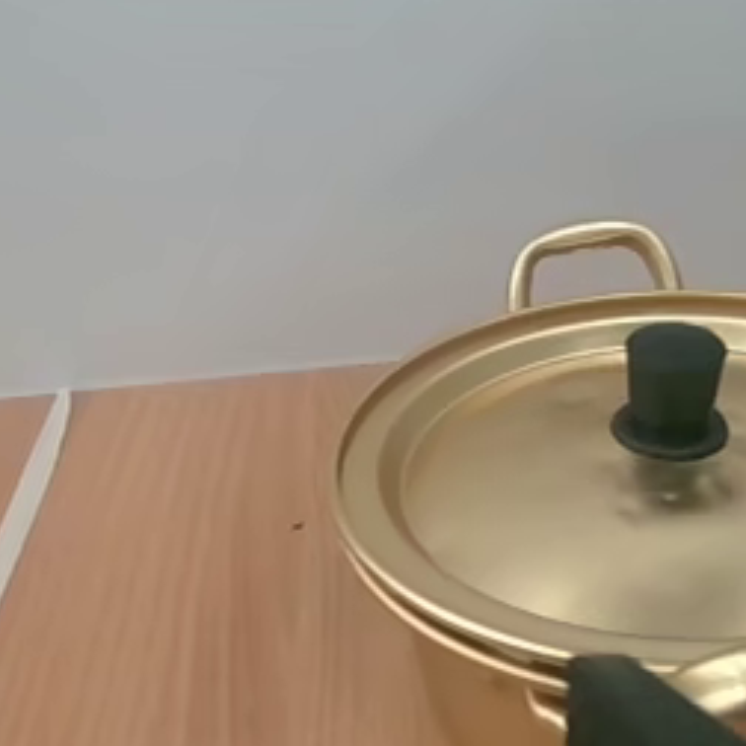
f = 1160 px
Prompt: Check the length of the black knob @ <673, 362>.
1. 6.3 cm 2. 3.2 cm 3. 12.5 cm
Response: 2. 3.2 cm

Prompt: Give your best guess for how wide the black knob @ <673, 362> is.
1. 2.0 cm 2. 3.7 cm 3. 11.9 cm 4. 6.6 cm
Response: 1. 2.0 cm

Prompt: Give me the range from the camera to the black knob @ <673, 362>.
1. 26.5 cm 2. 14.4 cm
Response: 1. 26.5 cm

